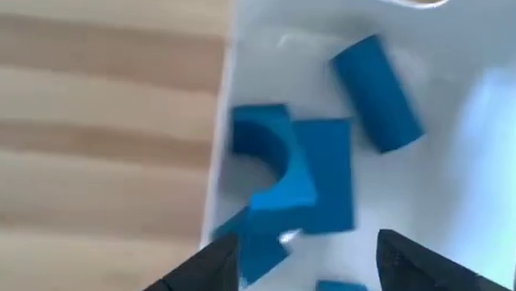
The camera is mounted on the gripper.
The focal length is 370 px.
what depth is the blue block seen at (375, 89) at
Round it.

About 21 cm.

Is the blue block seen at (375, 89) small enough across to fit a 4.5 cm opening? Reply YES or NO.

YES

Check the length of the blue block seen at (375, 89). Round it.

It comes to about 6 cm.

